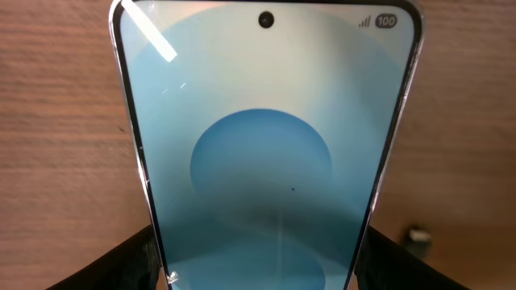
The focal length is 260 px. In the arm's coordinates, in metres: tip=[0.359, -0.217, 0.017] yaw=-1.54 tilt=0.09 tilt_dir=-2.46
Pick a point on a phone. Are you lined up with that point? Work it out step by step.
Phone: at (266, 81)
Going straight down, the gripper lands at: (255, 237)
Error right in the image ≈ 0.002 m
Error up in the image ≈ 0.058 m
Image right, in the arm's axes = (cos(yaw), sin(yaw)) = (cos(-1.54), sin(-1.54)) = (0.031, -1.000)
Image up, in the arm's axes = (-sin(yaw), cos(yaw)) = (1.000, 0.031)
Move = error right × image right + error up × image up = 0.002 × (0.031, -1.000) + 0.058 × (1.000, 0.031) = (0.058, 0.000) m
Target = tip + move = (0.359, -0.217) + (0.058, 0.000) = (0.417, -0.217) m
Distance to move = √(0.058² + 0.000²) = 0.058 m
Lined up (within 0.02 m)? 0.058 ≥ 0.02, so no
